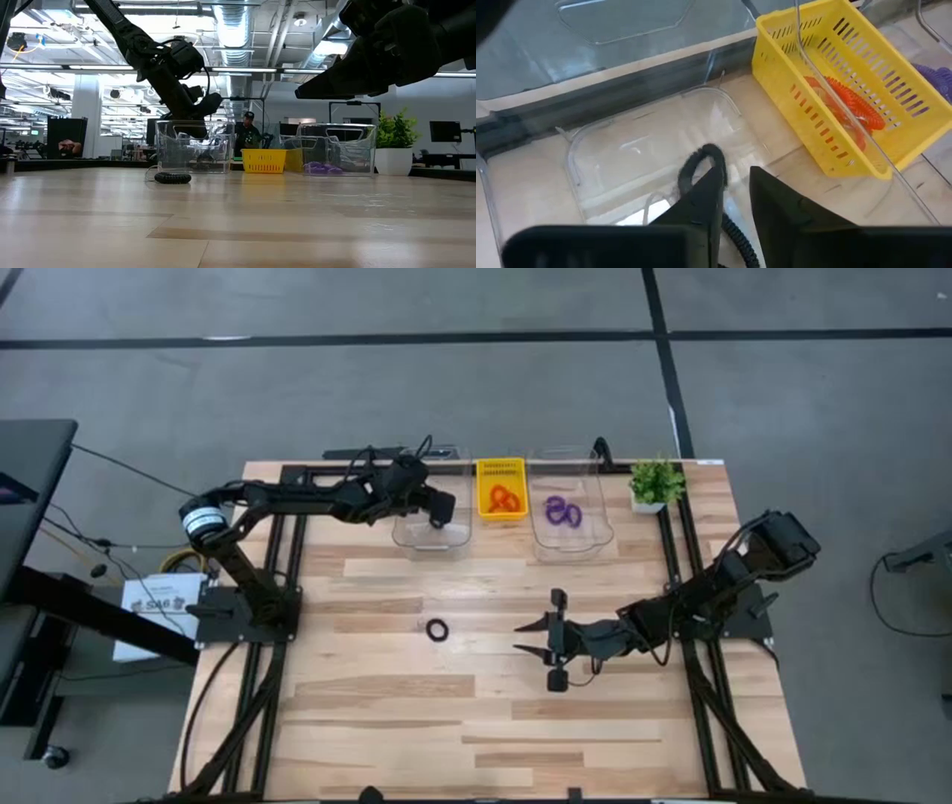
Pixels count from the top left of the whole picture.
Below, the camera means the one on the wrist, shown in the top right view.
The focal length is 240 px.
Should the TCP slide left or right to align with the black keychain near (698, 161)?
Left.

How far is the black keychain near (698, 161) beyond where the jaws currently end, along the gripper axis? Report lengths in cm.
Approximately 7.3 centimeters.

